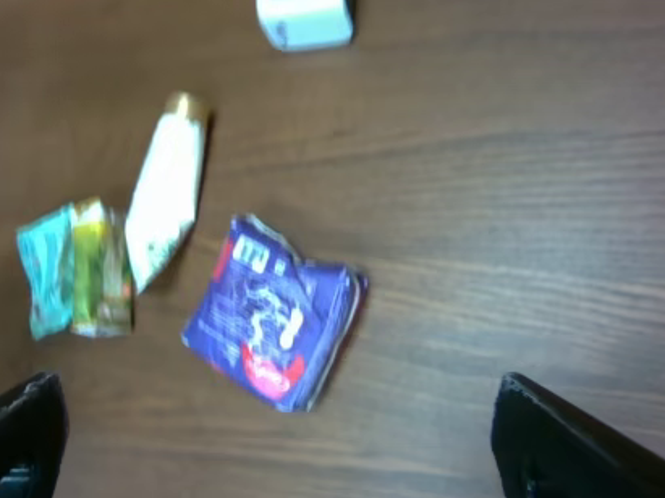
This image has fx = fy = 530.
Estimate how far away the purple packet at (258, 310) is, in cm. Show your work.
Real span ≈ 12.3 cm
Edge pixels: (208, 287), (338, 346)
Span in pixels = √((338 - 208)² + (346 - 287)²) = 143 px
Distance from the camera = focal length · real span / span in pixels = 530 · 12.3 / 143 = 45.6 cm
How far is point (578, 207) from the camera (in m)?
0.413
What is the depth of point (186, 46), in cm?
62.6
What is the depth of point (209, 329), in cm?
45.3
